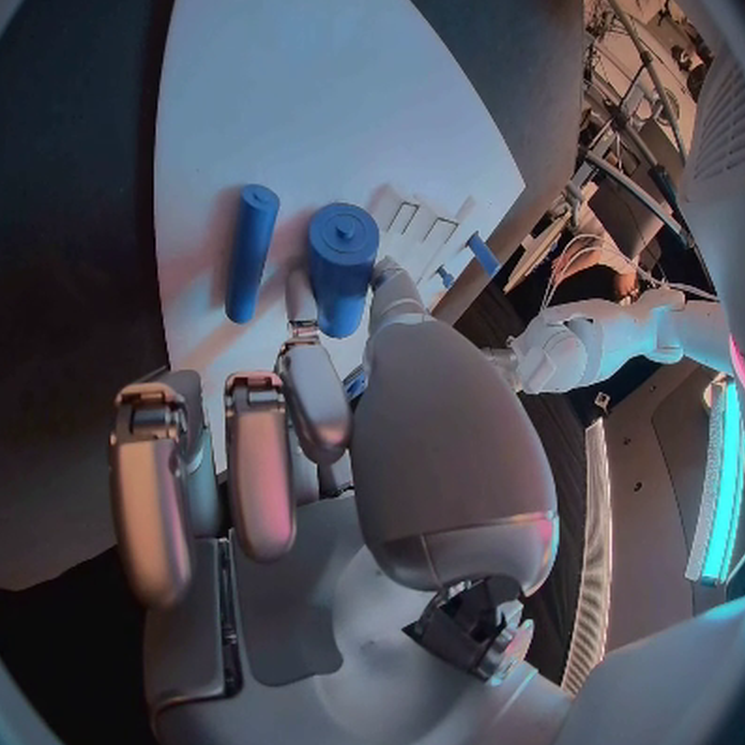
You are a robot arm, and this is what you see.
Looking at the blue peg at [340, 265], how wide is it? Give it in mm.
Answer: Roughly 29 millimetres.
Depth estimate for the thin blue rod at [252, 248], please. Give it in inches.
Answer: I'd estimate 3.4 inches.
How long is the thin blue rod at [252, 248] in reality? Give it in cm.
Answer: That's around 5.0 centimetres.
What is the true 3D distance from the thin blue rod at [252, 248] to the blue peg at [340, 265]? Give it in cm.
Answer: 3.7 centimetres
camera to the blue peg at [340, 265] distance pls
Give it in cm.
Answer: I'd say 10.5 centimetres.
